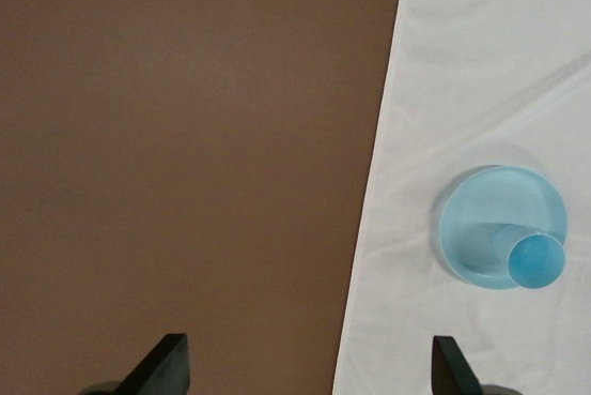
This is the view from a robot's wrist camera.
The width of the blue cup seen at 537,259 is 73 millimeters.
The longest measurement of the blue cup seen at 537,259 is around 104 millimeters.
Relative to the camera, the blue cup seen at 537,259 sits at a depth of 552 millimeters.
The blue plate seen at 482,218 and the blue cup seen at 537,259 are 94 millimeters apart.
